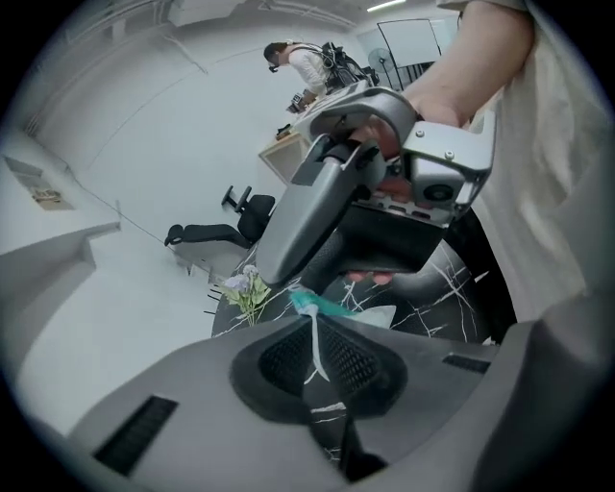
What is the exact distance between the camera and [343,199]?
3.79 inches

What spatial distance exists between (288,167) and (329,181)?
7.585ft

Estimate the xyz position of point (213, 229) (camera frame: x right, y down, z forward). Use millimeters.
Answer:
(-936, -148, 1251)

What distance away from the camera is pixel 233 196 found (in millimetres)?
1559

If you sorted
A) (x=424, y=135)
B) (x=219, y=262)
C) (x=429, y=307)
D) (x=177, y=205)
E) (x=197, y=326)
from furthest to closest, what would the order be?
1. (x=219, y=262)
2. (x=177, y=205)
3. (x=197, y=326)
4. (x=429, y=307)
5. (x=424, y=135)

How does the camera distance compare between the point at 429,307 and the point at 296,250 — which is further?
the point at 429,307

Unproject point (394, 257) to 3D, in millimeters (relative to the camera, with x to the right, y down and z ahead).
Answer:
(69, 10, 110)

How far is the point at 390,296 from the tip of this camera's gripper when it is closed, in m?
0.202

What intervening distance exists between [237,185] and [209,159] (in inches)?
17.09

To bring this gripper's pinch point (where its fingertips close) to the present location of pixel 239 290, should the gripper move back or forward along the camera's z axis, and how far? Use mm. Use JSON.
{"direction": "forward", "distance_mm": 262}

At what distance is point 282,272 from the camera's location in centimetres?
9.5

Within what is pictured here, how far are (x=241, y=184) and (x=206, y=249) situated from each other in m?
0.862

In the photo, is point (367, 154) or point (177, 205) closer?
point (367, 154)

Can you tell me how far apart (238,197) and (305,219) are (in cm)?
183.1

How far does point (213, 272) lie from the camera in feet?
4.753

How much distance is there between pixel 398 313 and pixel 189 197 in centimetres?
180.5

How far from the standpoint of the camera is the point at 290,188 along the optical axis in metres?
0.098

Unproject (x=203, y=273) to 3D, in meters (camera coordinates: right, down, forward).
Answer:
(-1.021, 0.276, 1.186)

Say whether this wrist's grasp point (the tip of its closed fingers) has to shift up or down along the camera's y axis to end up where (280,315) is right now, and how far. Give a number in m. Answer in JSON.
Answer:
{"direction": "down", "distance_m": 0.131}

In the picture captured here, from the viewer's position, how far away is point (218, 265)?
1537mm

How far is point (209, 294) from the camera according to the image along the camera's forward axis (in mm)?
877

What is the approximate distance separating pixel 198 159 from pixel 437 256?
192.9 centimetres

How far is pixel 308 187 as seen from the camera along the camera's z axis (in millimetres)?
93

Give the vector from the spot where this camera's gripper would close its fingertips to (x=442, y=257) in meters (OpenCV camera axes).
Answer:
(0.246, -0.029, 0.114)

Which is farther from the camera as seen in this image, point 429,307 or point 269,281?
point 429,307

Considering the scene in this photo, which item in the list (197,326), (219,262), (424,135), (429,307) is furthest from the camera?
(219,262)

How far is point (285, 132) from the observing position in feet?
4.391
